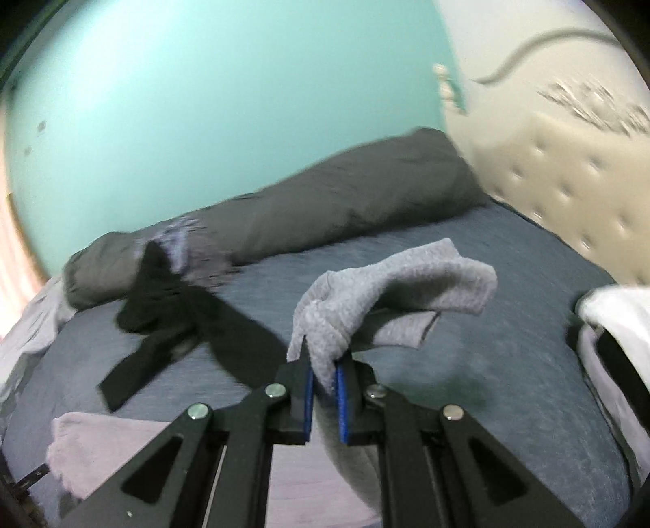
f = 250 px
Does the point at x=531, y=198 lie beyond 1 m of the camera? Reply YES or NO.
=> NO
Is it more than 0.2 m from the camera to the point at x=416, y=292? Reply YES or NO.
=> NO
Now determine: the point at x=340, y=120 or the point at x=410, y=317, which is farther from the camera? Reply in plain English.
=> The point at x=340, y=120 is further.
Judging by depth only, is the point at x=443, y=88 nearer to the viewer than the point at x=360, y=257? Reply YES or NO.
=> NO
